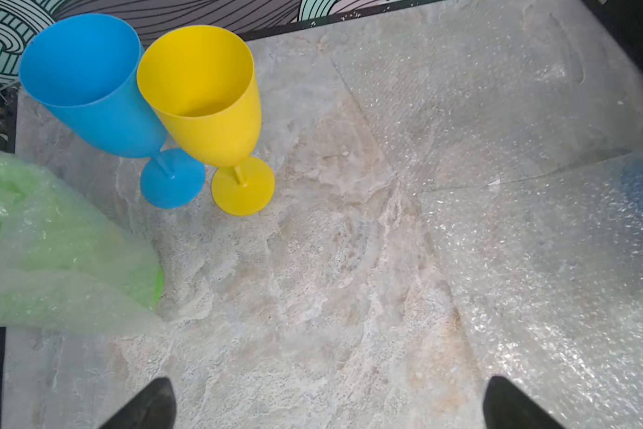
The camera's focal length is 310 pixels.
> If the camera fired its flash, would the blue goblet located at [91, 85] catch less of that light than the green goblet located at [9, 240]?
yes
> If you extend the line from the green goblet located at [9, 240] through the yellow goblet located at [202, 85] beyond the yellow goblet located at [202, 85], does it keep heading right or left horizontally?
right
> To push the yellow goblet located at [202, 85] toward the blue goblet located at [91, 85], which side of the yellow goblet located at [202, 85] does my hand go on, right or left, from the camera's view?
right
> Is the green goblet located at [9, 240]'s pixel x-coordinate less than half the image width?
yes
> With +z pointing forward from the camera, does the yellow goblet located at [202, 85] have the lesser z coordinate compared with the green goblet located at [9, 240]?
no
